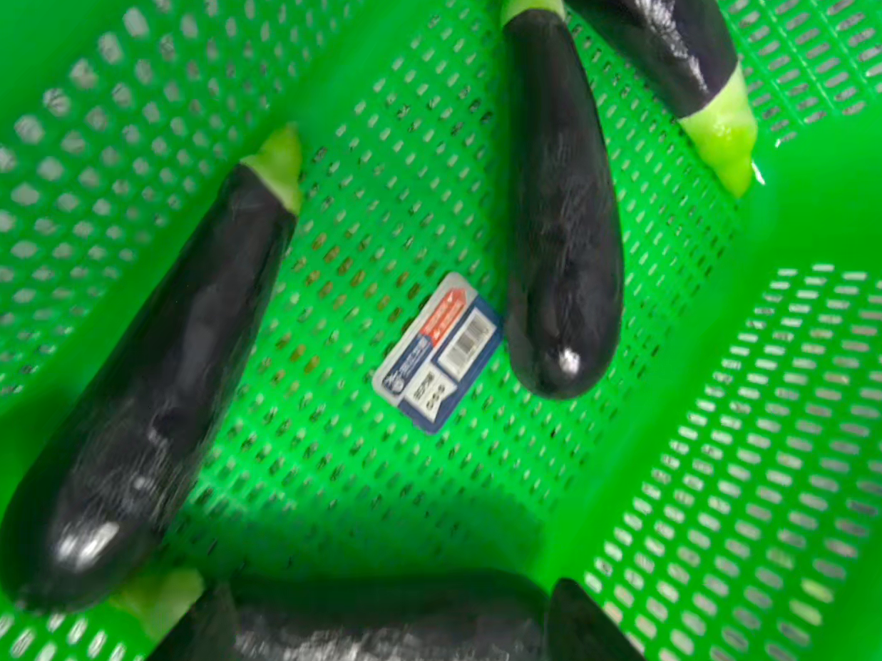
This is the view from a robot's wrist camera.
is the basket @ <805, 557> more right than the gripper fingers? Yes
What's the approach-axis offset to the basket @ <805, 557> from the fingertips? 4.4cm
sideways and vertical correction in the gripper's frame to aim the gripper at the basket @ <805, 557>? 13.4cm right / 4.2cm down
